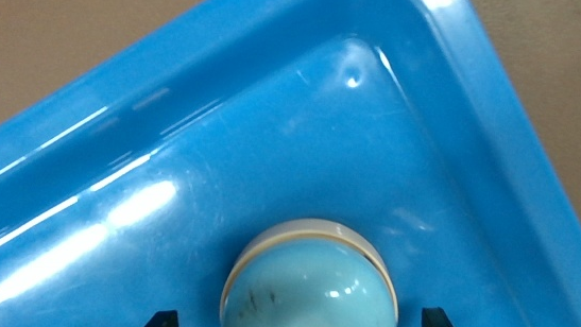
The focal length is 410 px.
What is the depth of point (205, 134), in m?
0.147
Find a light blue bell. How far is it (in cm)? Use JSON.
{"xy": [309, 314], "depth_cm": 12.5}
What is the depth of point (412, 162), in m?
0.150
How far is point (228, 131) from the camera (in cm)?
14.7
